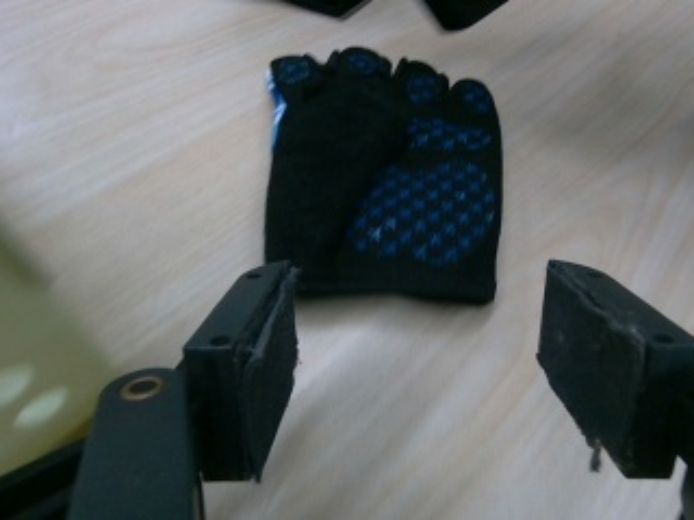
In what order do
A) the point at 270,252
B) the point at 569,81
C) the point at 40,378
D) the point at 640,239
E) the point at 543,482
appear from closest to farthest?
the point at 40,378, the point at 543,482, the point at 270,252, the point at 640,239, the point at 569,81

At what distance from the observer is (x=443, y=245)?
0.14 m

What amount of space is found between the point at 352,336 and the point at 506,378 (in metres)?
0.05

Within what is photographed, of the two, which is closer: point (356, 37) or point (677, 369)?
point (677, 369)

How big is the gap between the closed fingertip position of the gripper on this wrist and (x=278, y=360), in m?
0.04

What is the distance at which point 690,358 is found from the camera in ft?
0.21

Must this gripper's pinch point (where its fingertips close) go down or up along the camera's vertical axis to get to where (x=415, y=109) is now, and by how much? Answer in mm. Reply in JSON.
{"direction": "up", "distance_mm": 66}

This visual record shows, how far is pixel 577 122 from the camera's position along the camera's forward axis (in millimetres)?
196

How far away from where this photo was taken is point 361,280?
0.453 ft

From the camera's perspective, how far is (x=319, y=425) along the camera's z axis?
4.93 inches

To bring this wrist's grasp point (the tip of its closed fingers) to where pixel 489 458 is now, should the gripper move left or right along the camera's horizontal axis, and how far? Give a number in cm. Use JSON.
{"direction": "right", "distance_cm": 1.9}

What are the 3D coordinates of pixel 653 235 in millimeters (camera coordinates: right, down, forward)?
(114, -9, 166)

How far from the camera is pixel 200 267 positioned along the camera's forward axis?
0.487ft

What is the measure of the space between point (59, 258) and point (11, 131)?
0.199ft

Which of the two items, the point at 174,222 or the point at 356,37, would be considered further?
the point at 356,37

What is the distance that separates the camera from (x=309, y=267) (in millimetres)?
137

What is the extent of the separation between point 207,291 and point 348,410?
55 mm

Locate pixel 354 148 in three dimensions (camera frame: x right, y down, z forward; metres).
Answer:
(0.003, -0.038, 0.159)

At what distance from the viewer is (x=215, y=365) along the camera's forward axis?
68 millimetres

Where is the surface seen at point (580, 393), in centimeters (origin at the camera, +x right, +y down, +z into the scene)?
(4.2, 2.4, 8.2)

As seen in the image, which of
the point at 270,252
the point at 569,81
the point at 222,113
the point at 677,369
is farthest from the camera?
the point at 569,81

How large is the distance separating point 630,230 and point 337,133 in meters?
0.11

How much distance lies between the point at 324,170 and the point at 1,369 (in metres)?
0.10

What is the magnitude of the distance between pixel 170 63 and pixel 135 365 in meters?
0.13

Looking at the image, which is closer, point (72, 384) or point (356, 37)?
point (72, 384)

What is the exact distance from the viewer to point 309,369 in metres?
0.13

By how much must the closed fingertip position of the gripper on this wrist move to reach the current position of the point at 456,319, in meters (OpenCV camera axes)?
(0.015, 0.011, 0.031)
